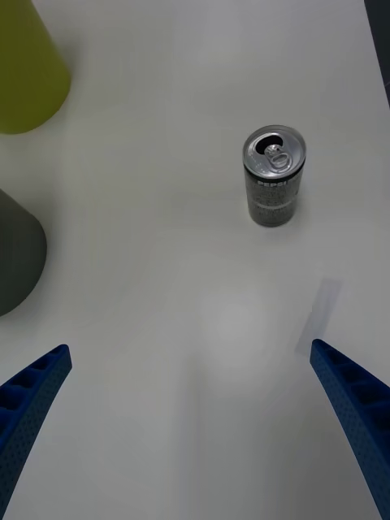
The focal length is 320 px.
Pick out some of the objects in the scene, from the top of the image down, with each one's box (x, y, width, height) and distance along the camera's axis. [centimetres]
- yellow-green cup: [0, 0, 71, 134], 43.0 cm
- silver pepsi can: [243, 125, 63, 102], 26.5 cm
- dark gray cup: [0, 189, 47, 127], 36.1 cm

